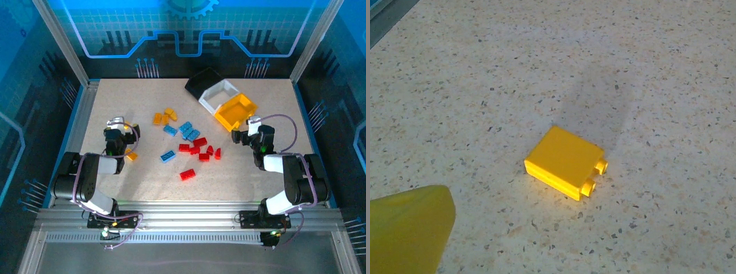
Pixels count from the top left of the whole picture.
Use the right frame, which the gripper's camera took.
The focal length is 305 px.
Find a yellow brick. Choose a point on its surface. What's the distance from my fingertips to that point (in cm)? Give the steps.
Where the fingertips would meet: pixel (602, 205), depth: about 9.3 cm
Yellow brick: pixel (566, 172), depth: about 17.6 cm
Forward = object depth - fingertip depth = 17.6 - 9.3 = 8.3 cm
Right of the fingertips: about -2.0 cm
Down from the fingertips: about 1.1 cm
Distance = sqrt(forward^2 + right^2 + down^2) = sqrt(8.3^2 + (-2.0)^2 + 1.1^2) = 8.6 cm
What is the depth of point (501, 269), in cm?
15.4
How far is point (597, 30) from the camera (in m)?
0.30
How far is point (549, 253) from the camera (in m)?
0.16
